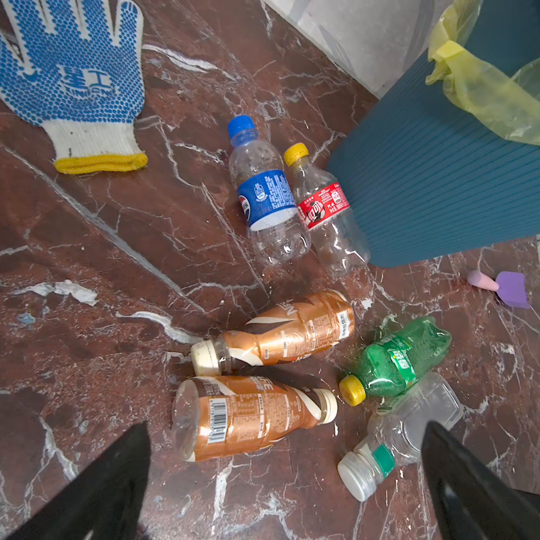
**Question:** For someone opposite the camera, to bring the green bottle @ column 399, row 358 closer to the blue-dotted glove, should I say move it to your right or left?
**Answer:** right

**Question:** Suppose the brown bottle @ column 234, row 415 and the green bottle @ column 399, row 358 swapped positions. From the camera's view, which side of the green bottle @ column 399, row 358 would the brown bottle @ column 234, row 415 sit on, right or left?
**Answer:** right

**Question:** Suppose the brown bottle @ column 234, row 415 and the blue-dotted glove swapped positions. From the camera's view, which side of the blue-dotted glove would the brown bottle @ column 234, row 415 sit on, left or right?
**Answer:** left

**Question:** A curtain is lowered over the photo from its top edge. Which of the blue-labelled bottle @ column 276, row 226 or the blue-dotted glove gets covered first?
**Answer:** the blue-dotted glove

